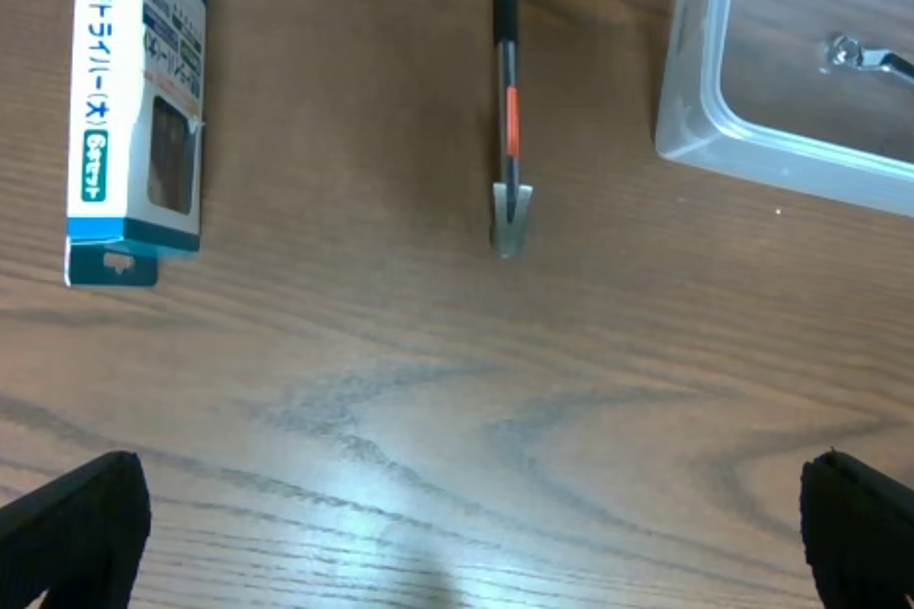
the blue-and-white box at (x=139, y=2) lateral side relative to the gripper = left
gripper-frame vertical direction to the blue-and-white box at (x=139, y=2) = up
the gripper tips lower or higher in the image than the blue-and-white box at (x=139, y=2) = lower
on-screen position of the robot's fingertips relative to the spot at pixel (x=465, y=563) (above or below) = above
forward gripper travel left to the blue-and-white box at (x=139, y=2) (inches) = 7.5
